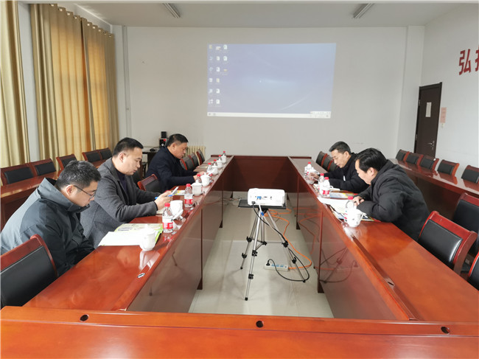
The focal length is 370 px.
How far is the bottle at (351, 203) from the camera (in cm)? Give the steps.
Opposite edges: (353, 196), (344, 220)
Actual size ≈ 17.3 cm
Size in the image = sqrt((353 - 344)^2 + (220 - 196)^2) = 26 px
Depth = focal length * actual size / size in the image = 370 * 17.3 / 26 = 246.2 cm
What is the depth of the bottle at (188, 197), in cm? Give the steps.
Opposite edges: (188, 183), (188, 207)
Actual size ≈ 18.4 cm
Size in the image = 207 - 183 = 24 px
Depth = focal length * actual size / size in the image = 370 * 18.4 / 24 = 283.7 cm
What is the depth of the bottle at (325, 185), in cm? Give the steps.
Opposite edges: (325, 176), (324, 197)
Actual size ≈ 17.8 cm
Size in the image = sqrt((325 - 324)^2 + (197 - 176)^2) = 21 px
Depth = focal length * actual size / size in the image = 370 * 17.8 / 21 = 313.6 cm
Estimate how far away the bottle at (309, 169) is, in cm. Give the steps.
Opposite edges: (311, 163), (304, 174)
Actual size ≈ 15.3 cm
Size in the image = sqrt((311 - 304)^2 + (174 - 163)^2) = 13 px
Depth = focal length * actual size / size in the image = 370 * 15.3 / 13 = 435.5 cm
